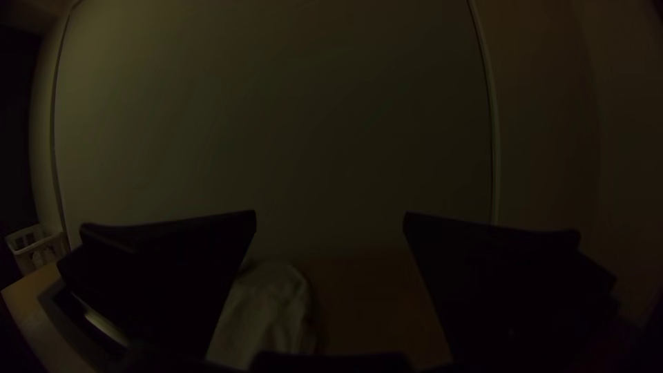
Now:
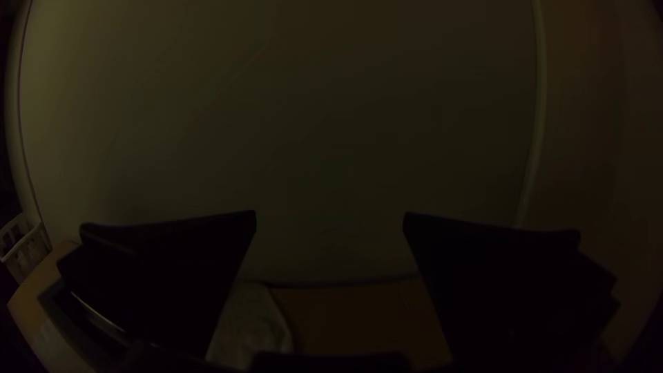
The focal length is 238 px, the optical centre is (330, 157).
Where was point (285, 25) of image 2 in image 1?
[299, 67]
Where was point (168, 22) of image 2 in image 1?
[220, 63]
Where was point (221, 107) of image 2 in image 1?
[258, 119]
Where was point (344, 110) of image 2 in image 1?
[339, 119]
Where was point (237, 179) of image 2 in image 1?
[268, 169]
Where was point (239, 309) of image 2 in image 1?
[265, 272]
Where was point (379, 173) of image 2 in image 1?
[366, 161]
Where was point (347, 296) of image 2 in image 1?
[352, 259]
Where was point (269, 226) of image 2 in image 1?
[290, 206]
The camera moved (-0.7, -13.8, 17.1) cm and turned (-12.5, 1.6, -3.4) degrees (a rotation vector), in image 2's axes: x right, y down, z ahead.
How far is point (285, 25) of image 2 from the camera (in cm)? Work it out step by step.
Match in image 1: (299, 67)
Lens distortion: too large to triangulate
Depth by eye ≈ 31.1 cm
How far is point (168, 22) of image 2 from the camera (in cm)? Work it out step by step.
Match in image 1: (220, 63)
Lens distortion: too large to triangulate
Depth by eye ≈ 27.6 cm
